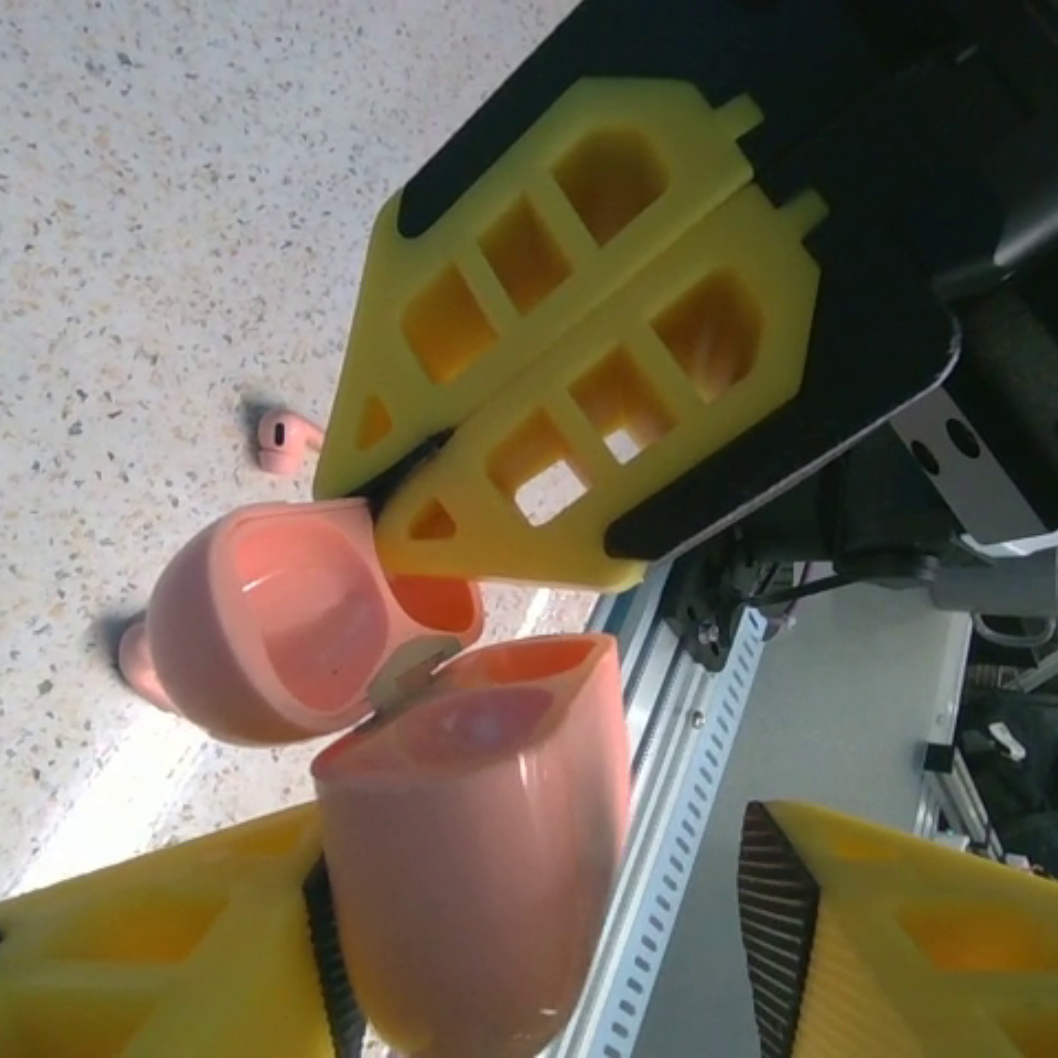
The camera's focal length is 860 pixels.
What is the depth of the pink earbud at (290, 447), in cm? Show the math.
Actual size ≈ 1.9 cm
Endpoints: (290, 413), (290, 472)
Size in the image = 472 − 413 = 59 px
Distance from the camera = focal length × actual size / size in the image = 860 × 1.9 / 59 = 27.7 cm
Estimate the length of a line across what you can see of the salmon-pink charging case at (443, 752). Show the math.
Actual size ≈ 5.2 cm
Endpoints: (288, 505), (584, 978)
Size in the image = √((584 − 288)² + (978 − 505)²) = 558 px
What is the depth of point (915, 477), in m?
0.426
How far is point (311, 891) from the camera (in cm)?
7.0
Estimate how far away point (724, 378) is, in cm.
9.4
